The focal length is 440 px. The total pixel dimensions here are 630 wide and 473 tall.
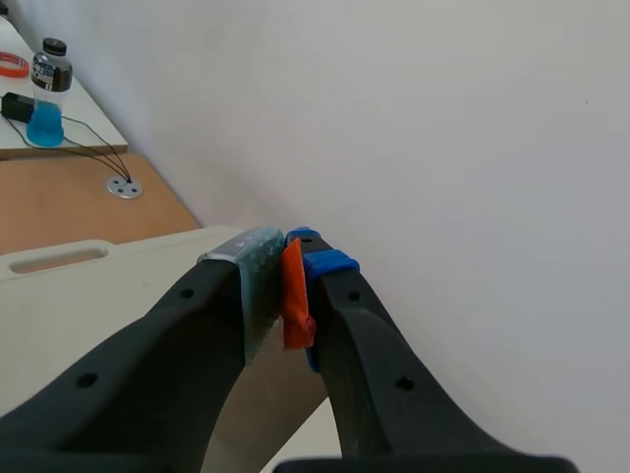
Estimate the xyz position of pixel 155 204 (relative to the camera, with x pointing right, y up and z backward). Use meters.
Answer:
(-0.350, 0.070, -0.970)

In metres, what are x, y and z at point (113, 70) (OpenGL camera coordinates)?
(-0.498, 0.412, -1.087)

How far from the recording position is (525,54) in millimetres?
510

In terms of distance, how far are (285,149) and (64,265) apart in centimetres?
40.7

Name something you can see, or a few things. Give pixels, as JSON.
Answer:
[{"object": "orange handle", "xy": [294, 299]}]

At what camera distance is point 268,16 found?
74.5 cm

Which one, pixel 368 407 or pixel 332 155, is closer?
pixel 368 407

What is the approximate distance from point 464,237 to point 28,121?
0.93 m

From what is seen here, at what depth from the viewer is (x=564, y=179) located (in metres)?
0.51

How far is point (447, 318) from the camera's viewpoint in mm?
646

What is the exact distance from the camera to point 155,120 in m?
1.02

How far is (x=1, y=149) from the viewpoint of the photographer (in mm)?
874

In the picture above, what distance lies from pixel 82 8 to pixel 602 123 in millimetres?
1216

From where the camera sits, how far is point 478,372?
63.2 cm

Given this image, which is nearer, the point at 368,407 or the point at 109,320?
the point at 368,407

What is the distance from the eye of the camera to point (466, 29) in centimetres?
54.6

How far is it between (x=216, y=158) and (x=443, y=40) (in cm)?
51.0
